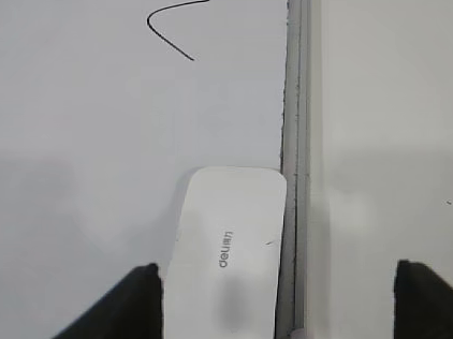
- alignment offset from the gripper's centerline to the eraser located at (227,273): left by 24 millimetres / down by 90 millimetres
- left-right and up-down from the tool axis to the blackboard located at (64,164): left by 145 millimetres / down by 68 millimetres
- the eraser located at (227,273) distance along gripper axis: 146 millimetres
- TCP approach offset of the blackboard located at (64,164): 254 millimetres
